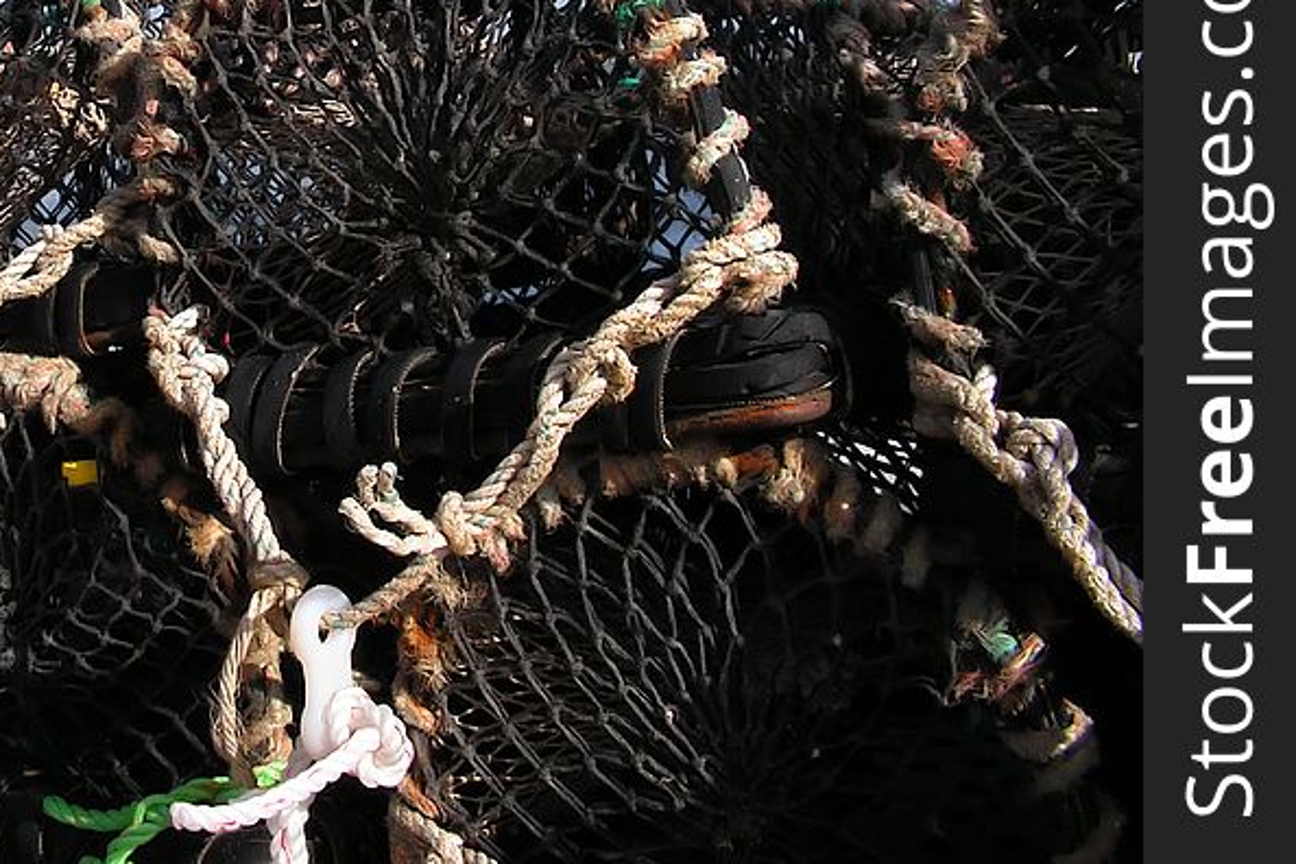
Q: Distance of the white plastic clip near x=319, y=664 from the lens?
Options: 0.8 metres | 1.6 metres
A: 1.6 metres
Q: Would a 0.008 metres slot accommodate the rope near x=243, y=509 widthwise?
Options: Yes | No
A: No
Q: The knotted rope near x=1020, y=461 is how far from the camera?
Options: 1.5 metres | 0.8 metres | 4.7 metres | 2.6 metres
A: 1.5 metres
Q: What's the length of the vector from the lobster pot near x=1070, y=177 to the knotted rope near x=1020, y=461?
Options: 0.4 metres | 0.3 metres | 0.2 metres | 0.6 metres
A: 0.2 metres
